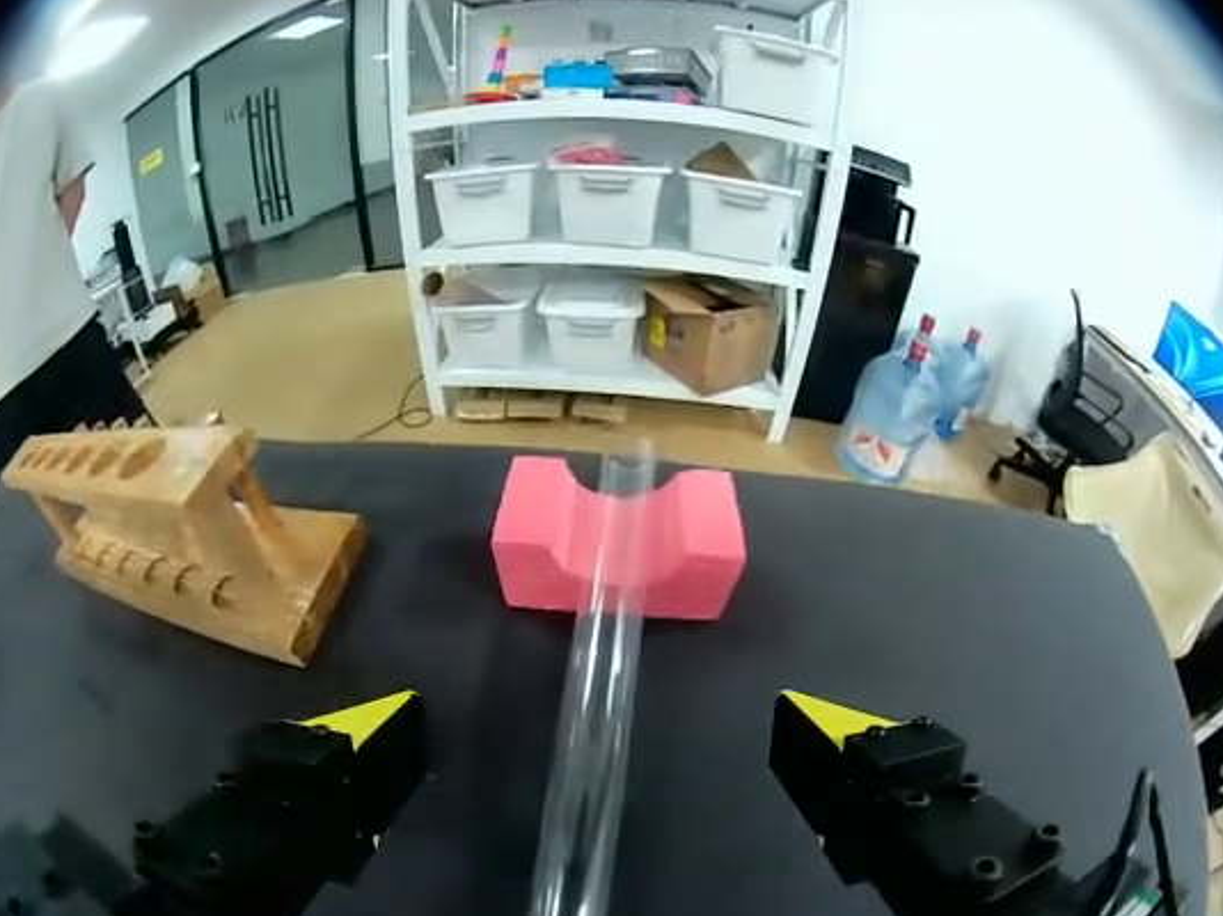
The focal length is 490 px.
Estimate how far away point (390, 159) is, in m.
2.184
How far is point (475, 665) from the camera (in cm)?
15.9
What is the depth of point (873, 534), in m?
0.215
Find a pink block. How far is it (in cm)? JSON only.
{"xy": [681, 548], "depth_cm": 15.4}
